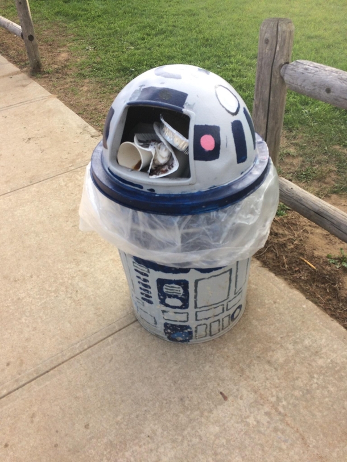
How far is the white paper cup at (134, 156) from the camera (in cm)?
154.4
